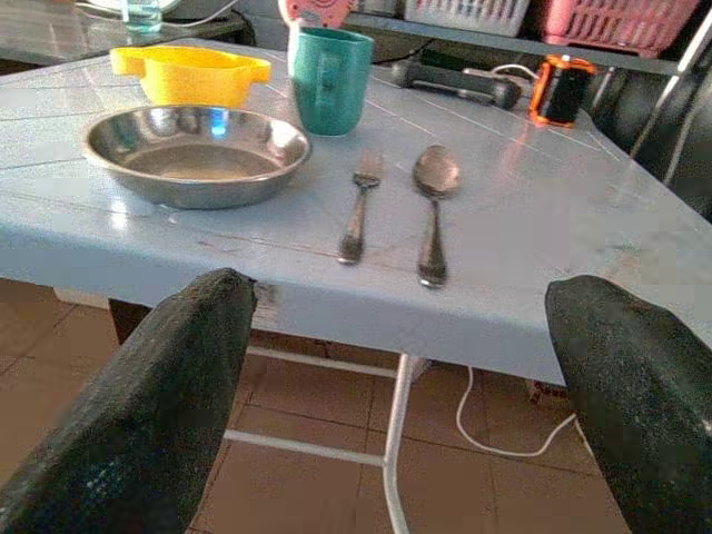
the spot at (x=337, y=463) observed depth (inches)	36.4
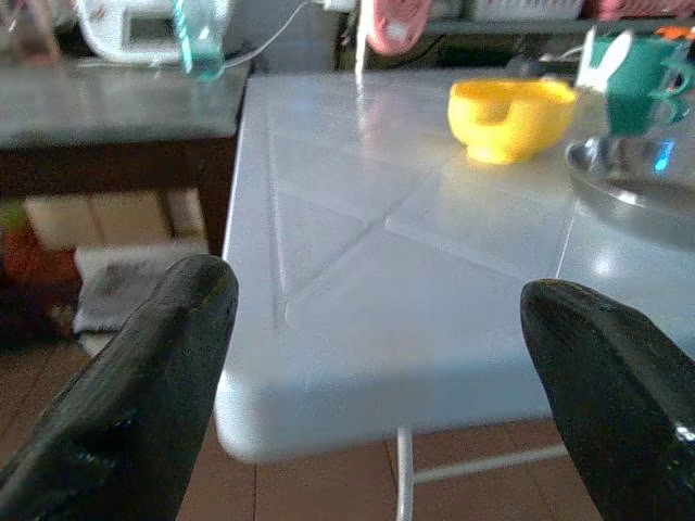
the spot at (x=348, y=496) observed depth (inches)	34.3
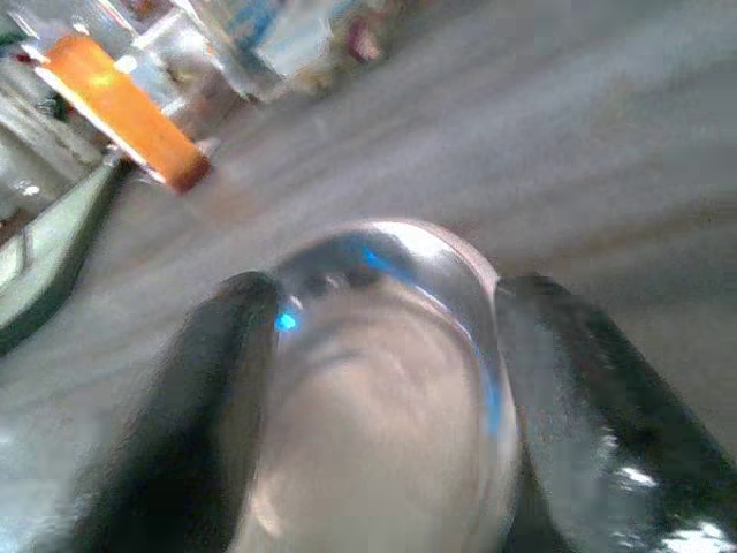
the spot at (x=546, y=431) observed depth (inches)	2.9
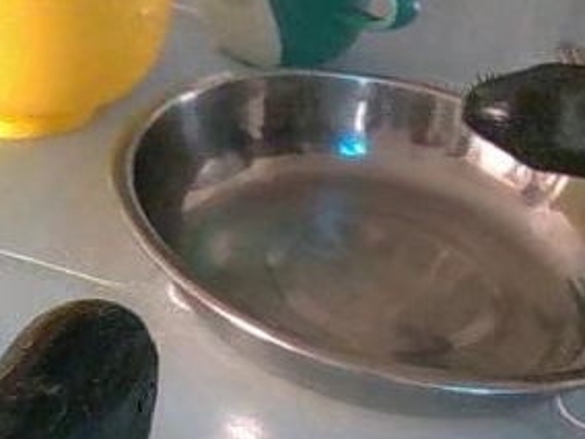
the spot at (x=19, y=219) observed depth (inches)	10.0
